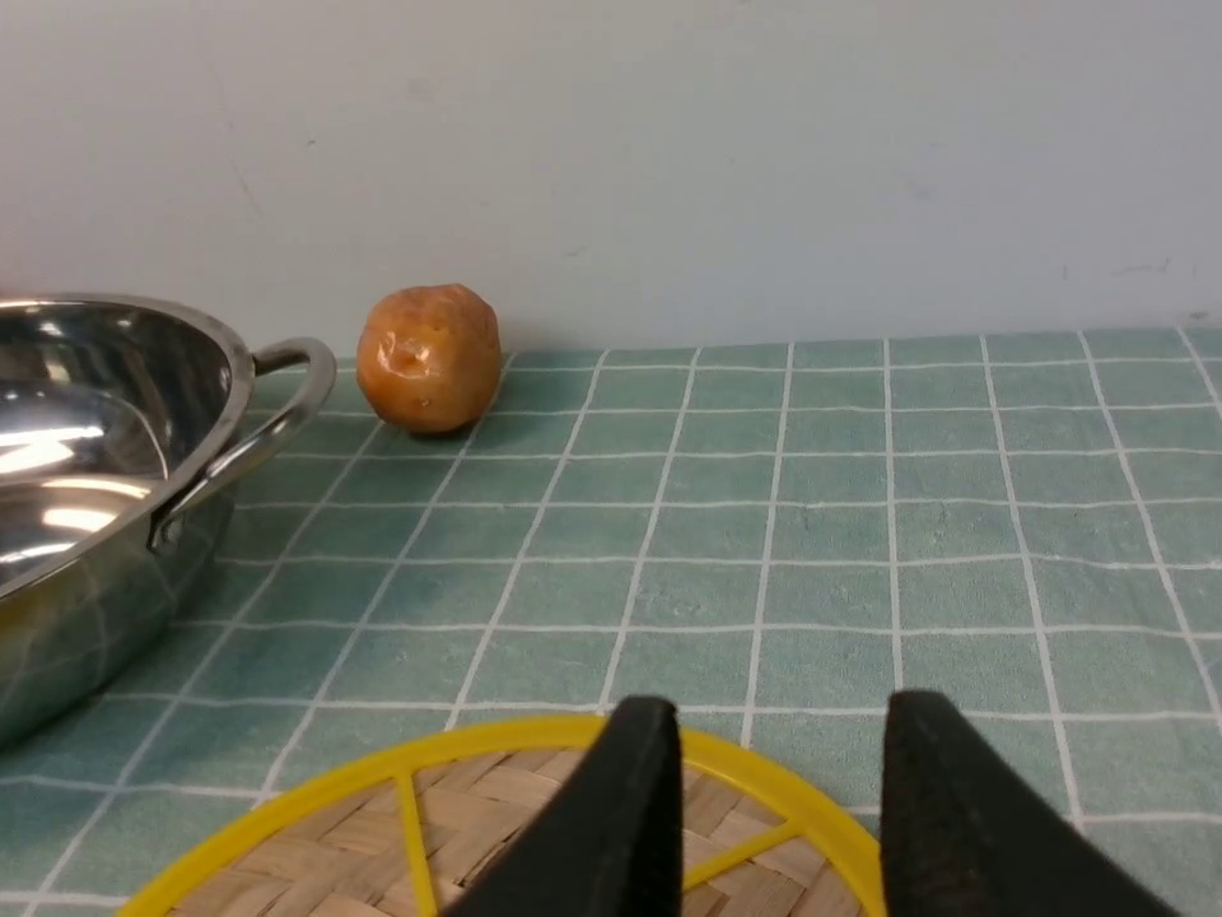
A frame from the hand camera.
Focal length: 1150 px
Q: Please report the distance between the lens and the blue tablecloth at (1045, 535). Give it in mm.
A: 402 mm.
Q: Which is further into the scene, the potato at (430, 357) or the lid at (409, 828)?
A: The potato.
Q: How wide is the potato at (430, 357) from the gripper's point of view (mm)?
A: 61 mm.
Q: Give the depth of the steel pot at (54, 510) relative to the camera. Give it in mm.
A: 467 mm.
